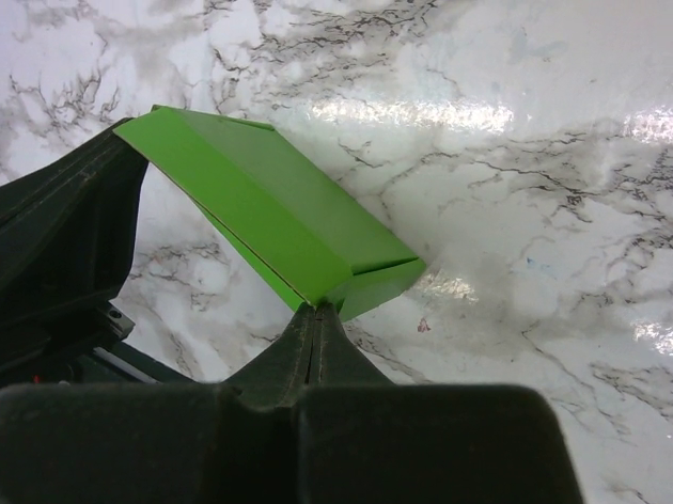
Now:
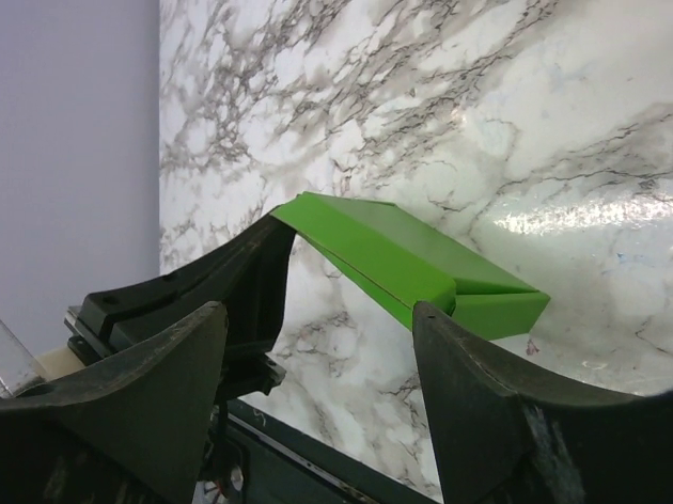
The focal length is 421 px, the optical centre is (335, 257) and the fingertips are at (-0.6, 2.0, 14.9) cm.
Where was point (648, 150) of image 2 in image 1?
[587, 165]
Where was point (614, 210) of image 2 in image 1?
[537, 216]
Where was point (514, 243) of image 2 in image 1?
[428, 220]
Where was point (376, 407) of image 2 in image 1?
[246, 349]
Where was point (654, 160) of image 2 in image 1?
[588, 177]
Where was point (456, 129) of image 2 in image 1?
[388, 66]
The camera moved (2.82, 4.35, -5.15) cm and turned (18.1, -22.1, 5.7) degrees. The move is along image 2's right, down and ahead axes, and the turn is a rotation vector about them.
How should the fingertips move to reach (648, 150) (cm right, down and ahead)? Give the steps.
Match in image 1: (587, 165)
Lens distortion: small
Corrected for the turn = (587, 165) rotated by (-18.1, 22.1, -5.7) degrees = (866, 248)
Parallax in x = 866 − 648 = 218 px
Pixels from centre = 866 − 335 = 531 px
Depth = (focal length × move right − pixels from centre × move ahead) ÷ parallax = (421 × 2.82 − 531 × (-5.15)) ÷ 218 = (1187.22 − (-2734.65)) ÷ 218 = 3921.87 ÷ 218 = 18.0 cm
Right of the camera ≈ 13.6 cm
Down from the camera ≈ -4.7 cm
From the fingertips = (right, down, depth) − fingertips = (13.6, -4.7, 18.0) − (-0.6, 2.0, 14.9) = (14.2, -6.7, 3.1) cm
If I closed now, would that point be between the fingertips? no
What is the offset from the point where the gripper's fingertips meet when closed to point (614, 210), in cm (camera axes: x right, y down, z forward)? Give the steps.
Match in image 1: (537, 216)
Lens distortion: small
Corrected for the turn = (537, 216) rotated by (-18.1, 22.1, -5.7) degrees = (804, 324)
Parallax in x = 804 − 614 = 190 px
Pixels from centre = 804 − 335 = 469 px
Depth = (focal length × move right − pixels from centre × move ahead) ÷ parallax = (421 × 2.82 − 469 × (-5.15)) ÷ 190 = (1187.22 − (-2415.35)) ÷ 190 = 3602.57 ÷ 190 = 19.0 cm
Right of the camera ≈ 12.8 cm
Down from the camera ≈ -2.1 cm
From the fingertips = (right, down, depth) − fingertips = (12.8, -2.1, 19.0) − (-0.6, 2.0, 14.9) = (13.4, -4.1, 4.1) cm
If I closed now, would that point be between the fingertips? no
